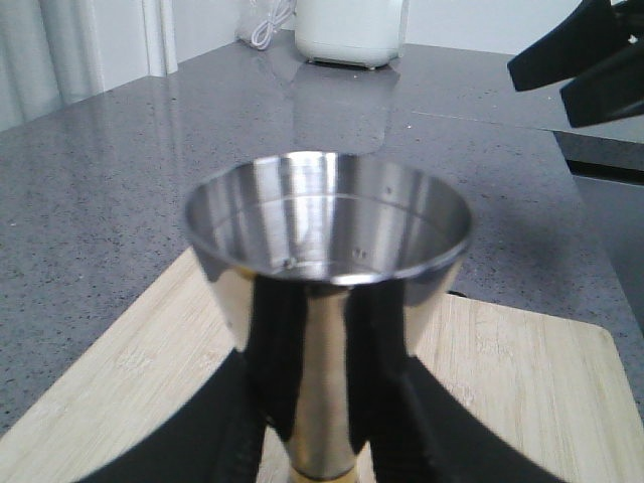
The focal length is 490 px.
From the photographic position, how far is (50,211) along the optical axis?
0.416m

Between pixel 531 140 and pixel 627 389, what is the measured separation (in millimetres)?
466

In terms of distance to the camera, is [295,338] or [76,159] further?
[76,159]

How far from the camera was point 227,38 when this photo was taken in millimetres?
1069

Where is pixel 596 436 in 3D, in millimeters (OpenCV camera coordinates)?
(130, 102, 238)

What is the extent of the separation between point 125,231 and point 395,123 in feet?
1.392

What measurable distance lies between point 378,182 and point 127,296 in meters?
0.273

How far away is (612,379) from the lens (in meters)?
0.271

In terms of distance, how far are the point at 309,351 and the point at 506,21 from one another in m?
1.295

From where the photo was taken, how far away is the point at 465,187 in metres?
0.521

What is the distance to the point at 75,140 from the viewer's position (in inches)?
21.85

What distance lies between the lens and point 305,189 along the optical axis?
103 millimetres

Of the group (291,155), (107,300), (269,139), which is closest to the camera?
(291,155)

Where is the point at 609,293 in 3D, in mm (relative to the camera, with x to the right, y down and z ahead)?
(213, 54, 373)

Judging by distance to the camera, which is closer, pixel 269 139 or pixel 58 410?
pixel 58 410

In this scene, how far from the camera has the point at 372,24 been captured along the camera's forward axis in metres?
0.908

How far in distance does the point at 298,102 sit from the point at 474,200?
35.5cm

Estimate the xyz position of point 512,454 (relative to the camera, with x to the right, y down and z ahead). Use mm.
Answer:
(24, 30, 65)

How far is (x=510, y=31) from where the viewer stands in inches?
47.01

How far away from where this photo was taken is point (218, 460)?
0.206 feet

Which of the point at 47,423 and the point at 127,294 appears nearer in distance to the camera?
the point at 47,423

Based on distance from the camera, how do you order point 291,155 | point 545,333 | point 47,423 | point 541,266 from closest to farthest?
point 291,155 < point 47,423 < point 545,333 < point 541,266

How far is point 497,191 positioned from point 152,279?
1.156ft
